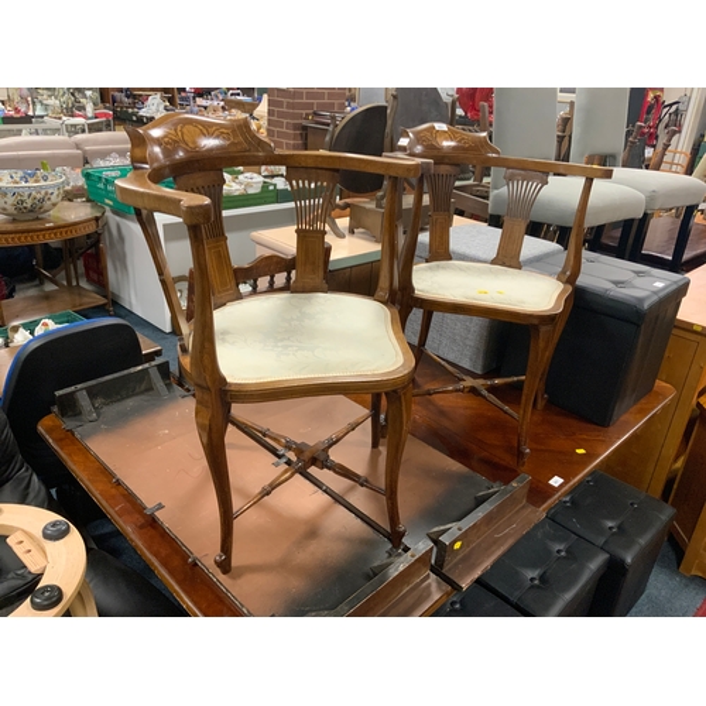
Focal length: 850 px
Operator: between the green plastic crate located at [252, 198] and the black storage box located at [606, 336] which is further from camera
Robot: green plastic crate
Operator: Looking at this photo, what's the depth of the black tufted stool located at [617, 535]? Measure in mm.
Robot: 2248
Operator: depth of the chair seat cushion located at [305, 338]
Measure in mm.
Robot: 1792
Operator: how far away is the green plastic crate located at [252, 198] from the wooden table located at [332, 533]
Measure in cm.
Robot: 222.1
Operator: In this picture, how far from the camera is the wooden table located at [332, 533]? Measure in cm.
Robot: 188.2
